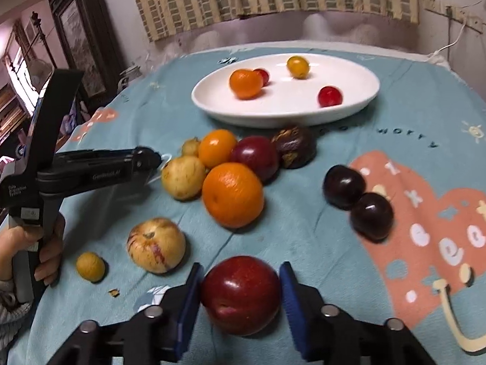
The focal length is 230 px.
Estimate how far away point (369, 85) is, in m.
0.224
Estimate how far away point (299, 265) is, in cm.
13.2
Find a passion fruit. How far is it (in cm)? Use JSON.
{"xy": [294, 146], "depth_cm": 17.8}
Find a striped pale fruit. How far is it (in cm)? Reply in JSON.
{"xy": [157, 245], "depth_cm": 13.6}
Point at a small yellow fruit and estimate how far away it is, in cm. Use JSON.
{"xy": [90, 266], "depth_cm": 14.8}
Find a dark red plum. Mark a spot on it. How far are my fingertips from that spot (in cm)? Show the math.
Where the fingertips would meet: pixel (244, 273), depth ≈ 12.9 cm
Dark red plum: pixel (255, 157), depth ≈ 16.4 cm
Ahead = object depth − fingertip depth = 16.4 − 12.9 = 3.5 cm
Right of the fingertips ≈ 0.9 cm
Down from the fingertips ≈ -7.7 cm
Distance = √(ahead² + right² + down²) = √(3.5² + 0.9² + (-7.7)²) = 8.5 cm
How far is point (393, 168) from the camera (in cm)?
15.6
